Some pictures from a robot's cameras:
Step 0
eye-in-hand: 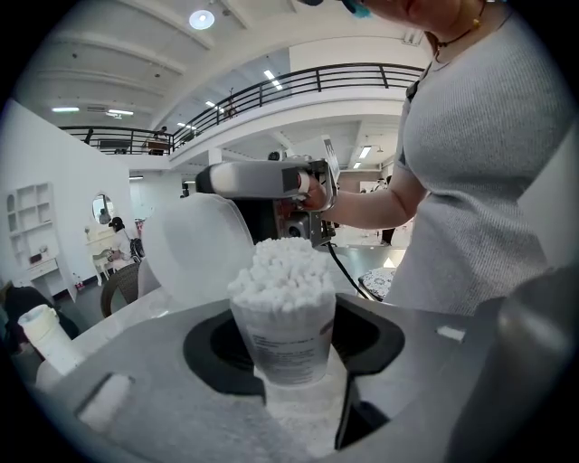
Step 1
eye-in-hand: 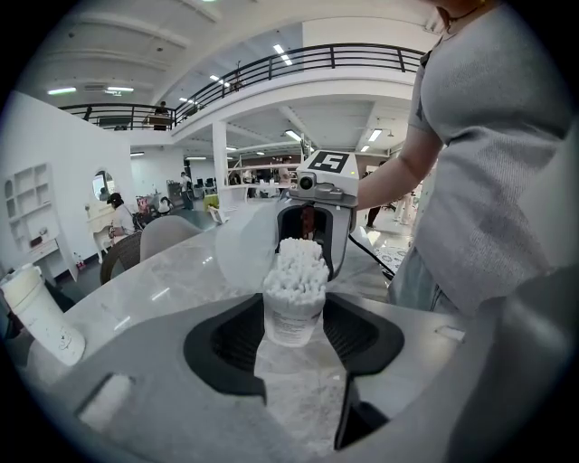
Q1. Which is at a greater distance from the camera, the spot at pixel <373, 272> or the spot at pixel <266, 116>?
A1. The spot at pixel <266, 116> is farther.

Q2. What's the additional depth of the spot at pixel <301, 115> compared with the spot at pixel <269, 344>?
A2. Close to 2.92 m.

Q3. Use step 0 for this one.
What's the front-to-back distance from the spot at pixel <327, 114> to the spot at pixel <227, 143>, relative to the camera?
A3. The spot at pixel <227, 143> is farther by 0.84 m.

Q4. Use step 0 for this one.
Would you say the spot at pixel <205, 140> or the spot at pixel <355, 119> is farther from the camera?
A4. the spot at pixel <205, 140>

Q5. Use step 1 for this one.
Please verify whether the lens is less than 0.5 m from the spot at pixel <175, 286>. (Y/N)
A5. Y

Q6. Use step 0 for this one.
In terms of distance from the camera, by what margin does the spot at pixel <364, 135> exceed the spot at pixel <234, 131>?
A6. Roughly 0.39 m.

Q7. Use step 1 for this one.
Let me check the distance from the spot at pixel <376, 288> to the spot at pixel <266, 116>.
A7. Approximately 4.39 m.

